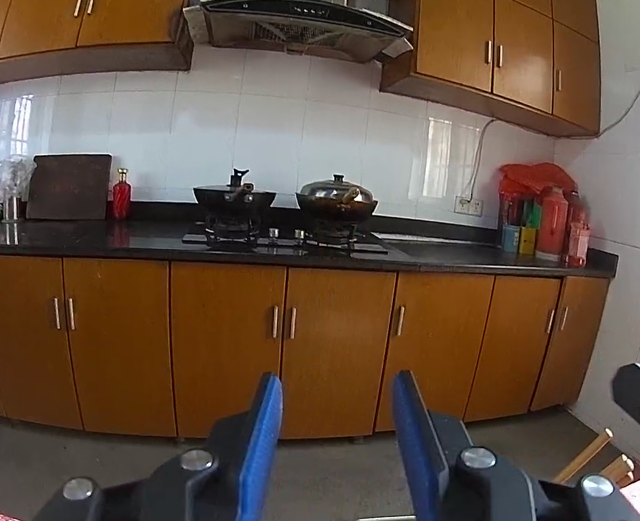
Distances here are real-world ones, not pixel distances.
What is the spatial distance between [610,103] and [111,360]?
96.66 inches

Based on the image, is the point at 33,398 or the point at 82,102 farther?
the point at 82,102

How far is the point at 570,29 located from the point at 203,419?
94.34 inches

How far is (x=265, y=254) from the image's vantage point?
4.041 ft

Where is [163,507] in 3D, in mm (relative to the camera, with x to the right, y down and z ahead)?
(-30, 45, 60)

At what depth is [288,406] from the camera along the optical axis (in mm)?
1358

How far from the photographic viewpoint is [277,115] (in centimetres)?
168.2

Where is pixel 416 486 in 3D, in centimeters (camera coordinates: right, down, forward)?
(2.1, 4.8, 7.5)

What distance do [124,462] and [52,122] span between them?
1.471m

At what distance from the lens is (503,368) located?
1.510m

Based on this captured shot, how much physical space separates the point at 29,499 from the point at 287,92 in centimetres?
185.1

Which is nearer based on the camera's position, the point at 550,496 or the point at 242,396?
the point at 550,496

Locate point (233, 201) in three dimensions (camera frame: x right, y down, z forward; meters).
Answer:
(-0.288, -0.197, 1.319)

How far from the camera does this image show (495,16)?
141.0 cm

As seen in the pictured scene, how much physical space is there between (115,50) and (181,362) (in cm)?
115.7

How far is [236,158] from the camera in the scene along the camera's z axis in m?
1.680

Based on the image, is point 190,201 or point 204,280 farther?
point 190,201

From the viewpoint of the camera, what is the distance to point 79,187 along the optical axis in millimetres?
1503

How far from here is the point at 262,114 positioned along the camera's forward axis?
65.69 inches

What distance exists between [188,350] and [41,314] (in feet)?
1.770

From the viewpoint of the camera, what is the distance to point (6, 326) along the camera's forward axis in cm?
108.5

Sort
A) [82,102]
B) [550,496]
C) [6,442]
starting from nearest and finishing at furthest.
[550,496] → [6,442] → [82,102]

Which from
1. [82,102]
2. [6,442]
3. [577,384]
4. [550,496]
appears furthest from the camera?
[577,384]
